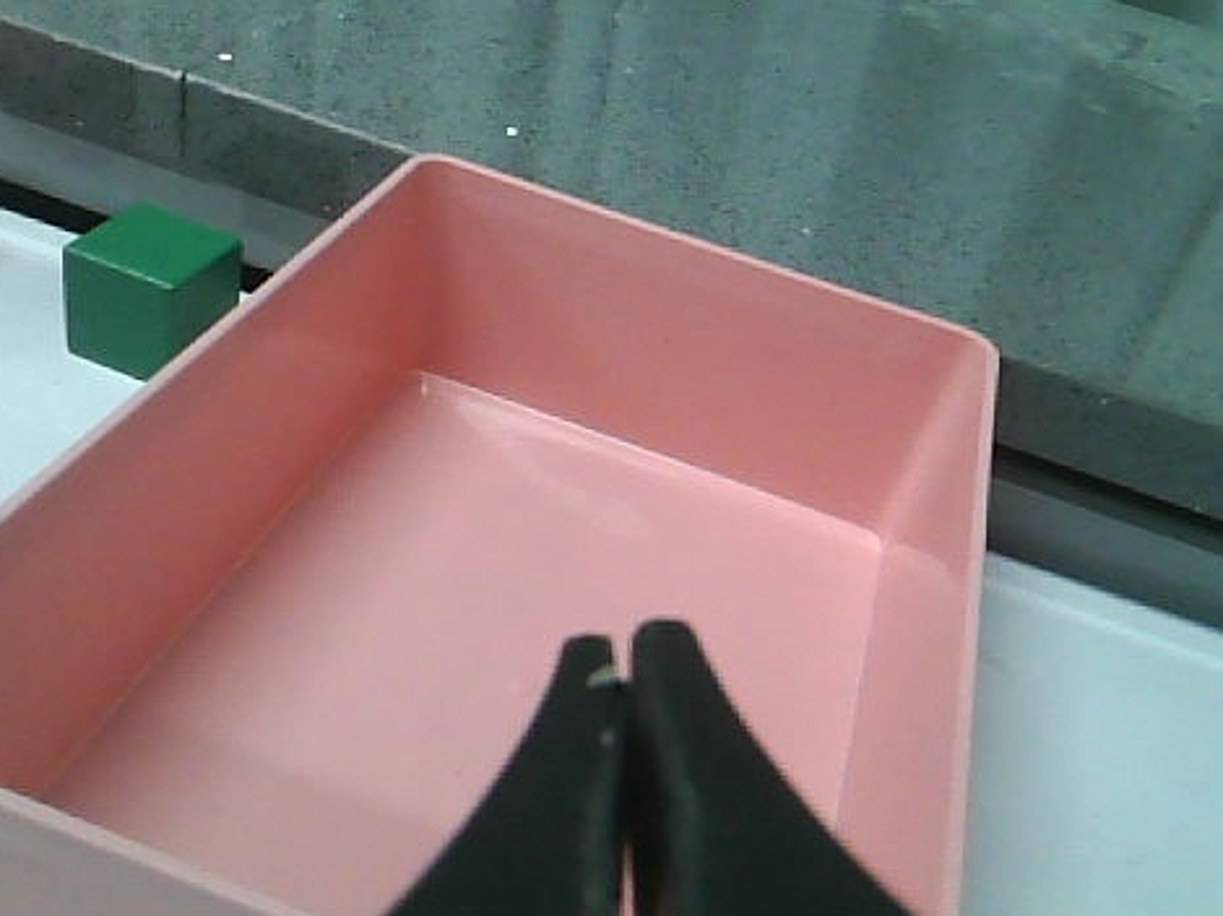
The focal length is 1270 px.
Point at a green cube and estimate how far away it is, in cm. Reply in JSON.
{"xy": [149, 277], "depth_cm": 48.3}
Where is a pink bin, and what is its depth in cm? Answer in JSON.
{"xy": [154, 742], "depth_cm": 36.8}
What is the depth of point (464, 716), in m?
0.399
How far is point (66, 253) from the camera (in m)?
0.485
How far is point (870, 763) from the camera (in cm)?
38.9
